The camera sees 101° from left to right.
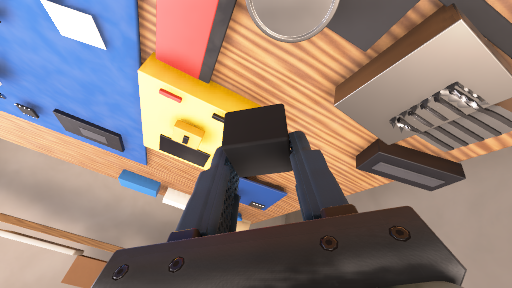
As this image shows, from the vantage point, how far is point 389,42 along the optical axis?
276 mm

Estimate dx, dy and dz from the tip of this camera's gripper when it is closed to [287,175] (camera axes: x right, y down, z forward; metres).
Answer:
(0.093, 0.090, 0.505)

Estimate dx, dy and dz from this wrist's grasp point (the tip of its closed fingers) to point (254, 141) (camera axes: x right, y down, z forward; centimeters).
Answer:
(-0.6, -1.0, -3.1)

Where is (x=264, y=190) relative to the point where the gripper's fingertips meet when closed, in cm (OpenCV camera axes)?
(2.5, 15.3, 58.3)

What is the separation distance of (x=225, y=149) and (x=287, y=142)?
1.44 inches

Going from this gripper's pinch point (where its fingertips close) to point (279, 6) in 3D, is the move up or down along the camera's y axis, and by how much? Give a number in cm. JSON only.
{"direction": "up", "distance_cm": 15.0}

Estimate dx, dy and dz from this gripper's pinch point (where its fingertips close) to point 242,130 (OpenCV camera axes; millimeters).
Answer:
(-13, -16, -25)

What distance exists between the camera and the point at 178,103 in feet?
1.30

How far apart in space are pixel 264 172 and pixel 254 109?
0.04m

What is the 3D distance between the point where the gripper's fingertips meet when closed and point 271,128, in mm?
34

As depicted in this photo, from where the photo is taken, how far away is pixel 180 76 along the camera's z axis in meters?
0.38

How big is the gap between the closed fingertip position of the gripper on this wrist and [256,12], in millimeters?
168

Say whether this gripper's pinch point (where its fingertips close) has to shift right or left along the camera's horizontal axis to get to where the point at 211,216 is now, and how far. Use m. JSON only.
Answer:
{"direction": "left", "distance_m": 0.024}

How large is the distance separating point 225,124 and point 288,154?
4.4 cm

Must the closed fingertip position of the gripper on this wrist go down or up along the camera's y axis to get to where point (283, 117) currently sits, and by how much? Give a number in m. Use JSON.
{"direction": "up", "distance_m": 0.024}

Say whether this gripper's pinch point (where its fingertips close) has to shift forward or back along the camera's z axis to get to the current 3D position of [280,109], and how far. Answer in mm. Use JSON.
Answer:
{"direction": "back", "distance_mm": 21}

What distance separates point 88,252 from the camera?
1.78 meters

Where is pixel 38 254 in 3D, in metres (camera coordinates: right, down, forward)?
(-1.702, 0.865, 1.659)

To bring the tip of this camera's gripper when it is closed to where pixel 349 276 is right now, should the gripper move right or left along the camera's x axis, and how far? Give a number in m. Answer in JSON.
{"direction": "right", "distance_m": 0.016}

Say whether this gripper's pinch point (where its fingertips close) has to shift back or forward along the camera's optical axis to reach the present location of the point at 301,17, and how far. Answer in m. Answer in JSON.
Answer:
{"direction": "forward", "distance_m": 0.069}
